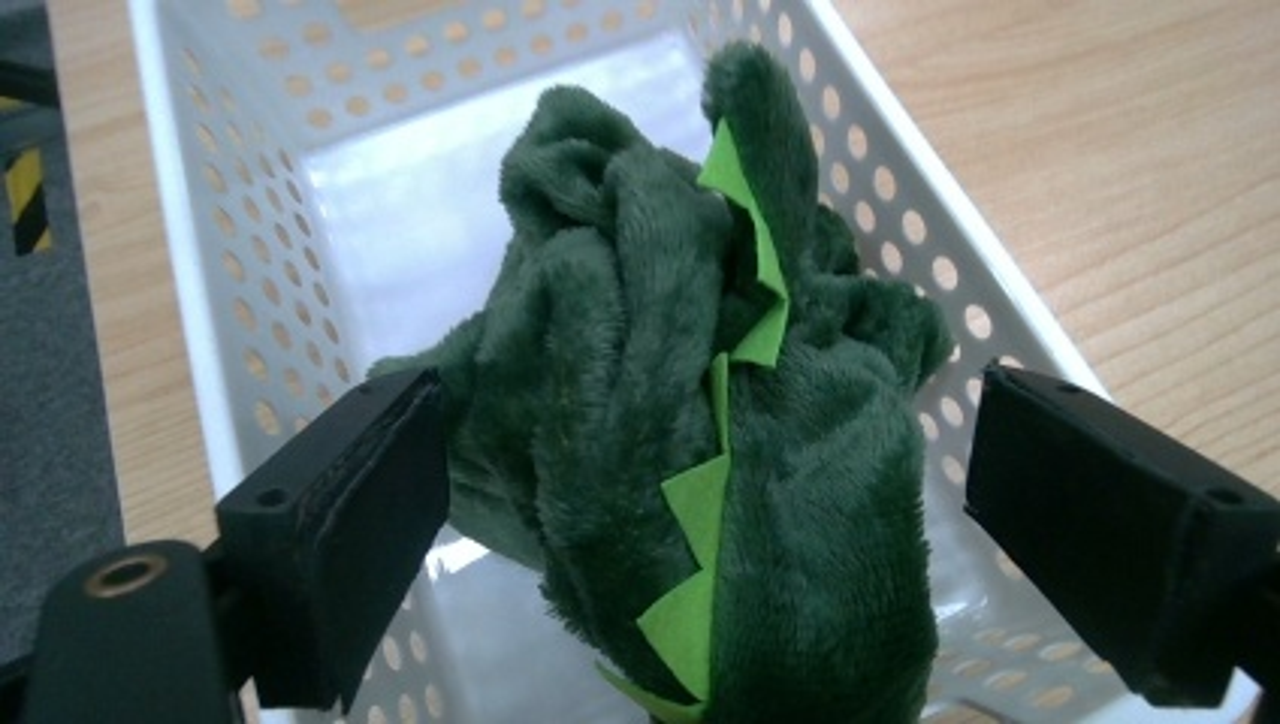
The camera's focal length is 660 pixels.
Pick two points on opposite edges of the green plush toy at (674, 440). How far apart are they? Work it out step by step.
Actual size: about 12.4 cm
Edge pixels: (500, 551), (913, 289)
Size in the image = sqrt((913 - 500)^2 + (551 - 289)^2) = 489 px
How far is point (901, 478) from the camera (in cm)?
11.3
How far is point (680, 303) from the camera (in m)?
0.11
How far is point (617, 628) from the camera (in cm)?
10.2
